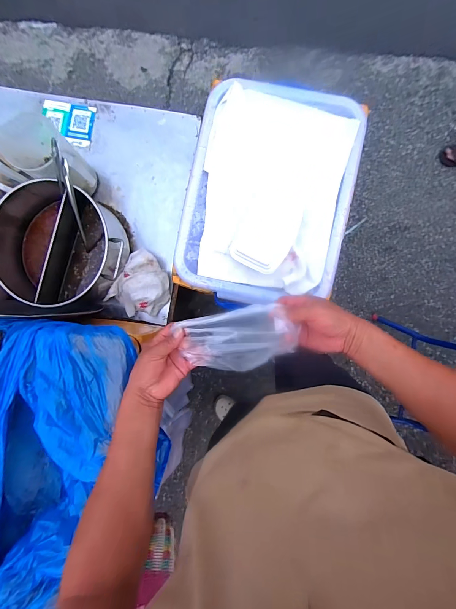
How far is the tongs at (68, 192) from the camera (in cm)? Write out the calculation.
Opposite edges: (55, 139), (80, 237)
True size ≈ 24.4 cm
Apparent size = √((80 − 55)² + (237 − 139)²) = 101 px
Focal length ≈ 290 px
Depth = focal length × true size ÷ apparent size = 290 × 24.4 ÷ 101 = 70.1 cm
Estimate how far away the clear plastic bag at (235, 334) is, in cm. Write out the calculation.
Opposite edges: (183, 355), (297, 329)
True size ≈ 19.1 cm
Apparent size = √((297 − 183)² + (355 − 329)²) = 117 px
Depth = focal length × true size ÷ apparent size = 290 × 19.1 ÷ 117 = 47.3 cm
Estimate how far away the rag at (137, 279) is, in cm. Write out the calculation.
Opposite edges: (160, 264), (125, 311)
True size ≈ 16.1 cm
Apparent size = √((160 − 125)² + (311 − 264)²) = 59 px
Depth = focal length × true size ÷ apparent size = 290 × 16.1 ÷ 59 = 79.1 cm
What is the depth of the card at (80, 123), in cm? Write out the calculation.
Opposite edges: (83, 105), (76, 146)
True size ≈ 12.2 cm
Apparent size = √((83 − 76)² + (146 − 105)²) = 42 px
Depth = focal length × true size ÷ apparent size = 290 × 12.2 ÷ 42 = 84.2 cm
